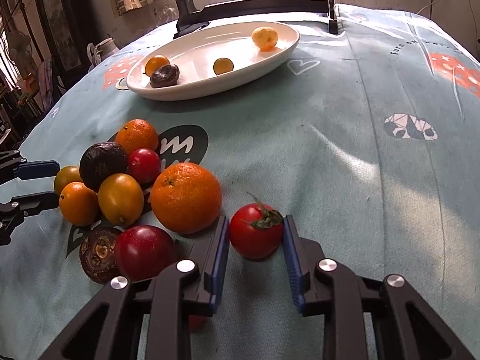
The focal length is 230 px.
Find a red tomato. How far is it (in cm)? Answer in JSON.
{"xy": [256, 235], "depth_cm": 10.8}
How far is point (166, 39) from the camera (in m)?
0.48
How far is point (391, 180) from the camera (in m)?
0.14
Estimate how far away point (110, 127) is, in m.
0.25
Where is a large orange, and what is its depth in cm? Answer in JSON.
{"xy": [186, 196], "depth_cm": 12.4}
